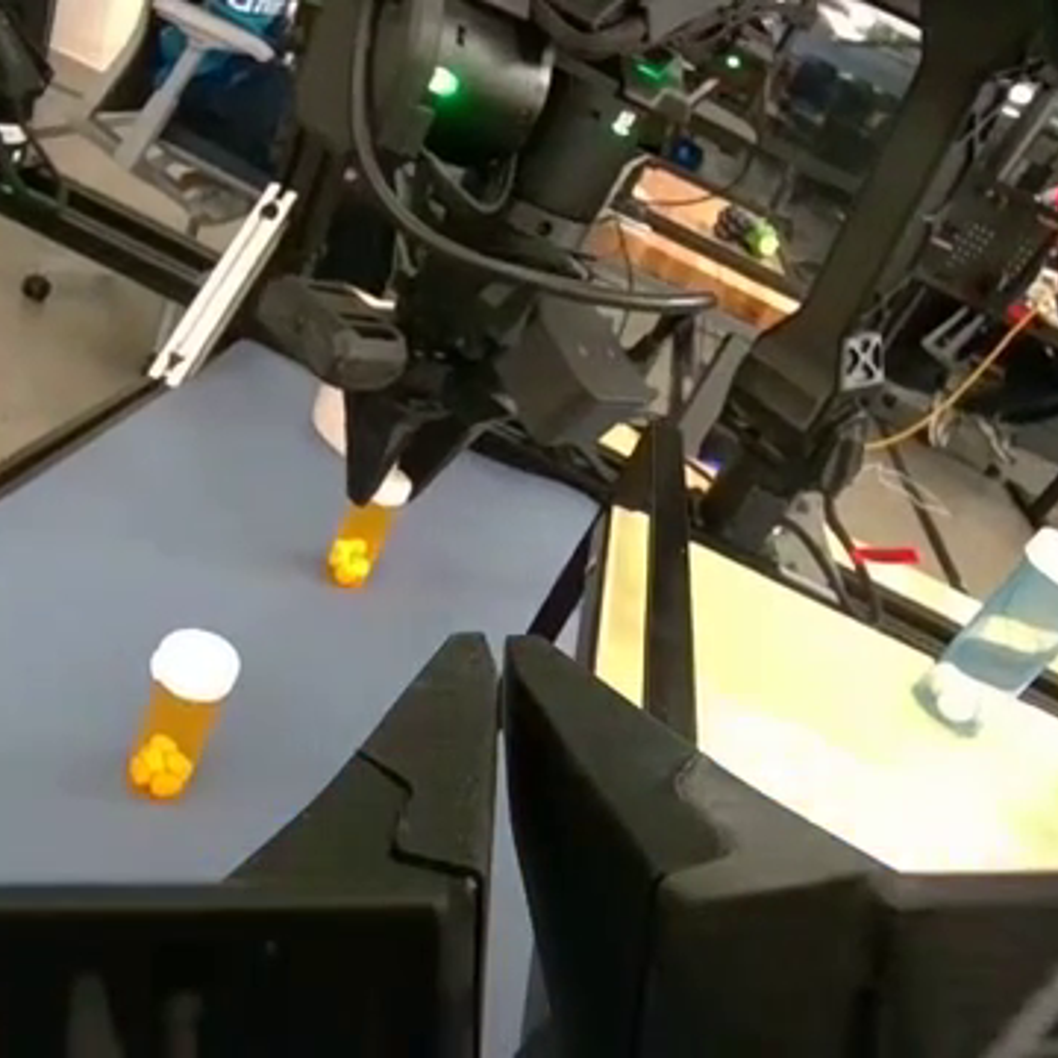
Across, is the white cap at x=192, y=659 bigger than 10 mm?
Yes.

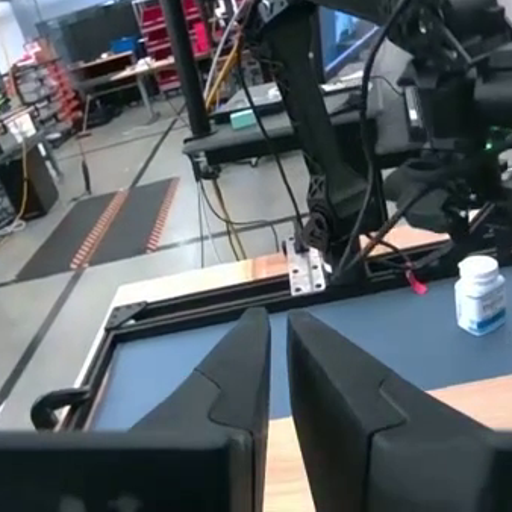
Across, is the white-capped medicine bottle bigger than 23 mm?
Yes.

